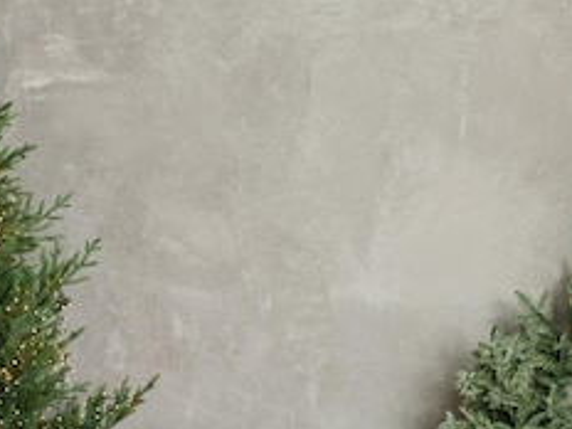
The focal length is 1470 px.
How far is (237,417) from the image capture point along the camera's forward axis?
527cm

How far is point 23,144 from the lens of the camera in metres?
5.69

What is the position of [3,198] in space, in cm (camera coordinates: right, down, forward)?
(-100, -5, 526)

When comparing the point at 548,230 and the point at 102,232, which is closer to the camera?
the point at 548,230

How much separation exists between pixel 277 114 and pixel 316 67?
0.22m

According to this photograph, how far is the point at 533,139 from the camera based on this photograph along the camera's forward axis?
4704mm

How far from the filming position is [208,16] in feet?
17.4

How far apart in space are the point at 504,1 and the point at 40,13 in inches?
73.1

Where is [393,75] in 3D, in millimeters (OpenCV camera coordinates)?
(359, -464, 4941)

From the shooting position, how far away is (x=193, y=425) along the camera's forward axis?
5365 millimetres

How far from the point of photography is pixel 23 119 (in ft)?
18.7

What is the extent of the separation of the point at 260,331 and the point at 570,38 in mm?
1504

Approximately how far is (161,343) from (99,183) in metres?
0.64

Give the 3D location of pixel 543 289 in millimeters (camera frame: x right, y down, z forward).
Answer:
(825, 240, 4680)

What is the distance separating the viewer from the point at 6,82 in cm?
572

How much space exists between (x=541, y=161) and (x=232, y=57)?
121cm

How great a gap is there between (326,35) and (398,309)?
966mm

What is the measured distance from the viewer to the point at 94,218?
5.55 metres

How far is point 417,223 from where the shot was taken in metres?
4.91
